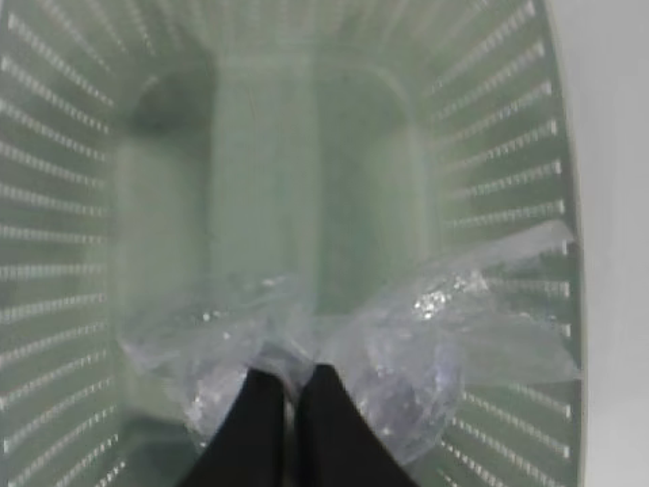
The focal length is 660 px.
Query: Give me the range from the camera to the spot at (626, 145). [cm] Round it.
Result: Close to 28 cm.
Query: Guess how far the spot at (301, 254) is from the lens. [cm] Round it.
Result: Approximately 27 cm.
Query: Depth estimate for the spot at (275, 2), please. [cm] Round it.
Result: Approximately 25 cm.
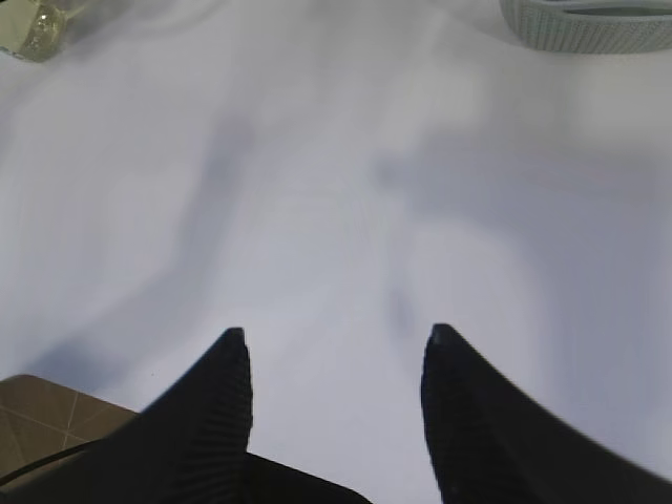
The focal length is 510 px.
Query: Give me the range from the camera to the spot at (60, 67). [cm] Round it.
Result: Close to 50 cm.
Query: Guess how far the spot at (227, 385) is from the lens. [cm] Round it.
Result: Approximately 10 cm.
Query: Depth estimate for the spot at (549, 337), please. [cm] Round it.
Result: Approximately 36 cm.
